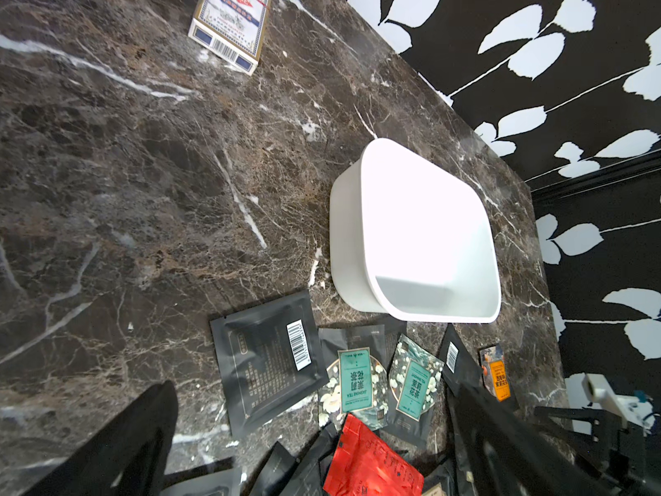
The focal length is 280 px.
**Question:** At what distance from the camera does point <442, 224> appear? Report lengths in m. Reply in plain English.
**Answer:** Point <442, 224> sits 0.409 meters from the camera.

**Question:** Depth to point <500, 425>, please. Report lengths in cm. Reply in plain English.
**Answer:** The range from the camera to point <500, 425> is 6.9 centimeters.

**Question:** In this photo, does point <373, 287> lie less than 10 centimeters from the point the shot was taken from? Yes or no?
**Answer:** no

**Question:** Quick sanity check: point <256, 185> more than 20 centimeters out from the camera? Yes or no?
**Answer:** yes

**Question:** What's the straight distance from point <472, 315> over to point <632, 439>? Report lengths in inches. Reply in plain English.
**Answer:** The vector from point <472, 315> to point <632, 439> has a length of 9.1 inches.

